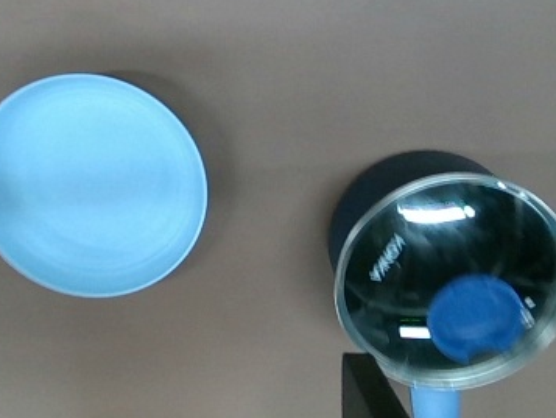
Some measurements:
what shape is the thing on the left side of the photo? round
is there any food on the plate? no, the plate is empty.
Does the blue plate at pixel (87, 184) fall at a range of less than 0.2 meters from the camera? no
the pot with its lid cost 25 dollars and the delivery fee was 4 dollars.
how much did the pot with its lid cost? the pot with its lid cost 25 dollars.
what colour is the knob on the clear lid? blue
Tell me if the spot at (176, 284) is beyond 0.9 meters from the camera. no
